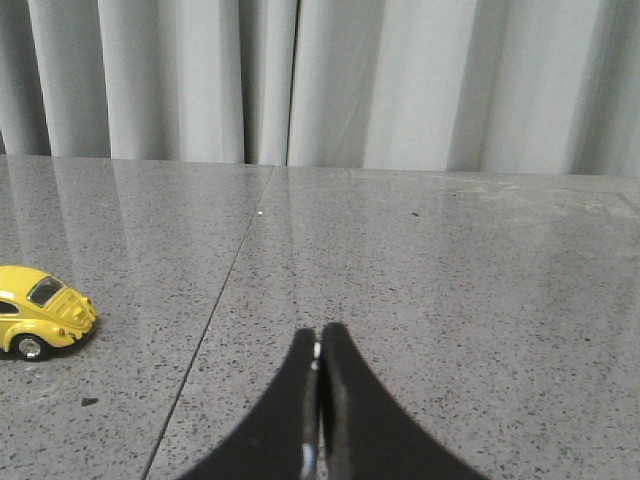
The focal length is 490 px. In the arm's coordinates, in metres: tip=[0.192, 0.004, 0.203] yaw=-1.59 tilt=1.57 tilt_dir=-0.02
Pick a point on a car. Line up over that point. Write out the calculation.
Car: at (45, 315)
Spot straight below the gripper: below the picture
Offset right in the picture: about -0.155 m
Offset up in the picture: about 0.139 m
Picture right, in the arm's axes = (cos(yaw), sin(yaw)) = (cos(-1.59), sin(-1.59)) = (-0.019, -1.000)
Picture up, in the arm's axes = (-sin(yaw), cos(yaw)) = (1.000, -0.019)
Move = offset right * picture right + offset up * picture up = -0.155 * (-0.019, -1.000) + 0.139 * (1.000, -0.019) = (0.142, 0.152) m
Goal = tip + move = (0.192, 0.004) + (0.142, 0.152) = (0.334, 0.156) m
Distance to move = sqrt(0.142^2 + 0.152^2) = 0.208 m
Lined up before the move (within 0.02 m)? 0.208 >= 0.02, so no
